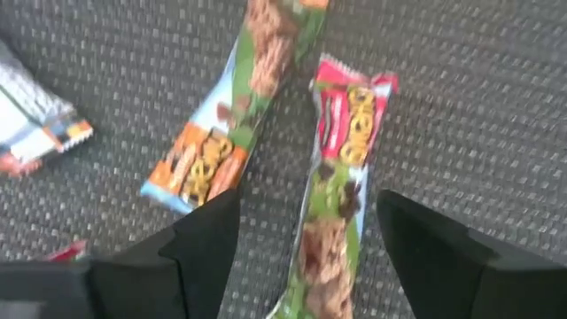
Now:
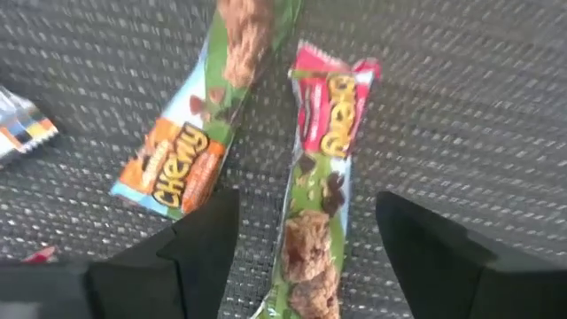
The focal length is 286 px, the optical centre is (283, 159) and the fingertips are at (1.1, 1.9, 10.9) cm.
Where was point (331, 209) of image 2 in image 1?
[348, 216]
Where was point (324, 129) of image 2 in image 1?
[343, 139]
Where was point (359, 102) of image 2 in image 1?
[377, 114]
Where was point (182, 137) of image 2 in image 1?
[208, 142]
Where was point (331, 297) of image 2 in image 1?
[345, 300]
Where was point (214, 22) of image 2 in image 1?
[241, 35]
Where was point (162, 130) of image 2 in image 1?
[190, 134]
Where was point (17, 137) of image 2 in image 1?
[57, 137]
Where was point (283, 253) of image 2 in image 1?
[301, 256]
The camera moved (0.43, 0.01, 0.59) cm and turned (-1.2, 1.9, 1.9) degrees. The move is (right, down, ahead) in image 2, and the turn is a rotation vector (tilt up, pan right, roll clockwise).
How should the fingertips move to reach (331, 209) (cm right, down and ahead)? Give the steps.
In image 1: (348, 216)
Lens distortion: small
Without the rotation = (348, 216) rotated by (1.2, -1.9, -1.9) degrees = (340, 207)
Parallax in x = 340 − 331 = 9 px, too small to triangulate
Depth ≈ 10.6 cm
Right of the camera = (x − centre x) × depth ÷ focal length = (331 − 283) × 10.6 ÷ 286 = 1.8 cm
Down from the camera = (y − centre y) × depth ÷ focal length = (209 − 159) × 10.6 ÷ 286 = 1.9 cm
From the fingertips = (right, down, depth) − fingertips = (1.8, 1.9, 10.6) − (1.1, 1.9, 10.9) = (0.7, 0.0, -0.3) cm
Between the fingers? yes
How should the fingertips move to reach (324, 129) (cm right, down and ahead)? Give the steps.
In image 1: (343, 139)
Lens distortion: small
Without the rotation = (343, 139) rotated by (1.2, -1.9, -1.9) degrees = (332, 131)
Parallax in x = 332 − 324 = 8 px, too small to triangulate
Depth ≈ 10.8 cm
Right of the camera = (x − centre x) × depth ÷ focal length = (324 − 283) × 10.8 ÷ 286 = 1.5 cm
Down from the camera = (y − centre y) × depth ÷ focal length = (129 − 159) × 10.8 ÷ 286 = -1.1 cm
From the fingertips = (right, down, depth) − fingertips = (1.5, -1.1, 10.8) − (1.1, 1.9, 10.9) = (0.4, -3.0, -0.1) cm
Between the fingers? no
